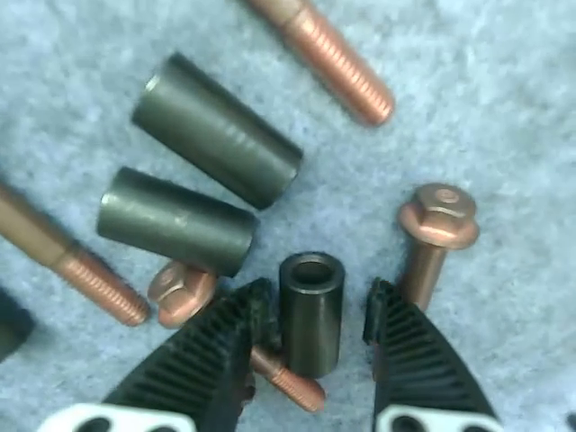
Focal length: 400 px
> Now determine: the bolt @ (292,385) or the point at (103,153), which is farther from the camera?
bolt @ (292,385)
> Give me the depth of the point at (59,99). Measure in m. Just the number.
0.091
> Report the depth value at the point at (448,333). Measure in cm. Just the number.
13.4
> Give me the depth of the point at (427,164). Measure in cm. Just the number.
10.3
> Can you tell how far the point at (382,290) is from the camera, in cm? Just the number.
11.4
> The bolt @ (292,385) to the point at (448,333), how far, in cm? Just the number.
5.4
